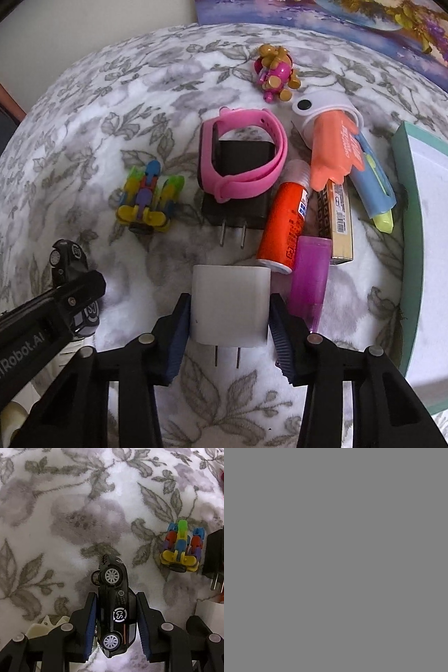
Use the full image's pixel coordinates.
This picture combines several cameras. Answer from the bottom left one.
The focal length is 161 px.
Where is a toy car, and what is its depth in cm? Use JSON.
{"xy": [114, 606], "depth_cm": 10.2}
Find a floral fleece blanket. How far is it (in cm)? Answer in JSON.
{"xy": [37, 486], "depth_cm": 14.9}
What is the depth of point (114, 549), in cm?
15.1
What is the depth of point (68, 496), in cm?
15.3
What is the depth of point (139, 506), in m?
0.17
